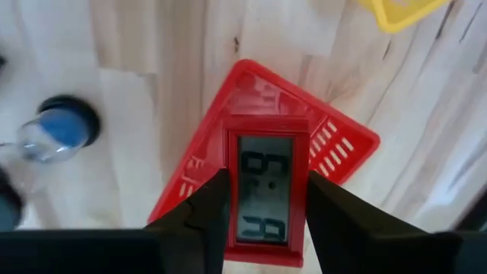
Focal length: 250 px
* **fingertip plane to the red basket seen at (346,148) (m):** 0.073
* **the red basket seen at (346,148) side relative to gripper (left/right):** right
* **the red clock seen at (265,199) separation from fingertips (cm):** 1.2
